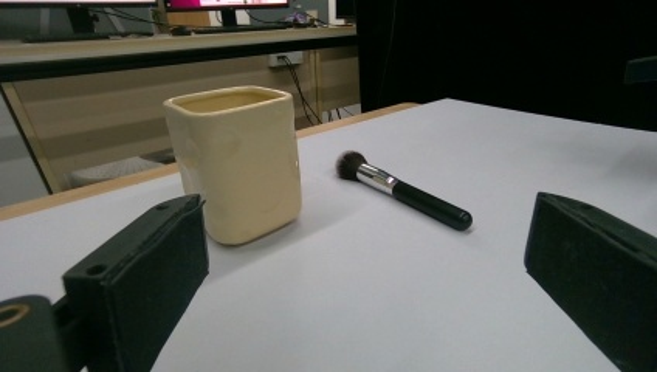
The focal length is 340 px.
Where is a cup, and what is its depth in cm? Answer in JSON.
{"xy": [236, 161], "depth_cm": 24.1}
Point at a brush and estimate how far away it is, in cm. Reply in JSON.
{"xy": [402, 189], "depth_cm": 31.9}
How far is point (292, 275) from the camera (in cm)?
24.0
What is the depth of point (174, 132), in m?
0.25
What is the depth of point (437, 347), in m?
0.18
